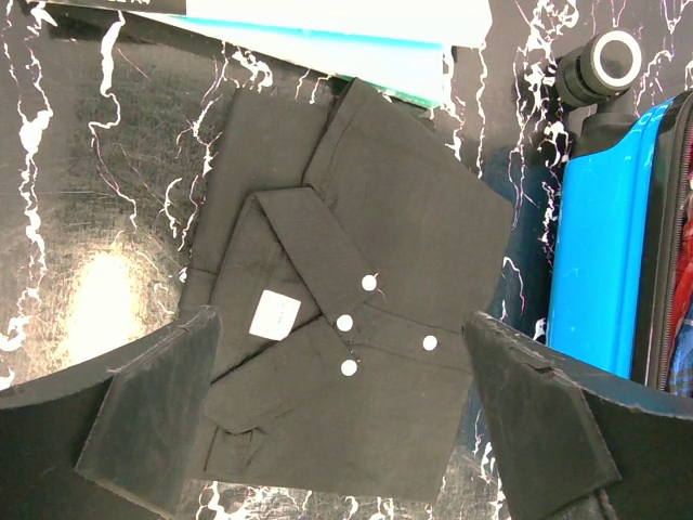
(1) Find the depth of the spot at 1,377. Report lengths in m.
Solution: Approx. 0.254 metres
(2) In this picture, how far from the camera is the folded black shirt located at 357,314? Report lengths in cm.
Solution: Approx. 31.4 centimetres
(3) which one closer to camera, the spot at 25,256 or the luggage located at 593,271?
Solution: The spot at 25,256
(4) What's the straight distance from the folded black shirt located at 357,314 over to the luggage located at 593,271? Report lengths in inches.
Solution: Approx. 8.0 inches
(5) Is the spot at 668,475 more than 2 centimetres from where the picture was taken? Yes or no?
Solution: Yes
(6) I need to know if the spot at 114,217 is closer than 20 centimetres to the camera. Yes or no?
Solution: No
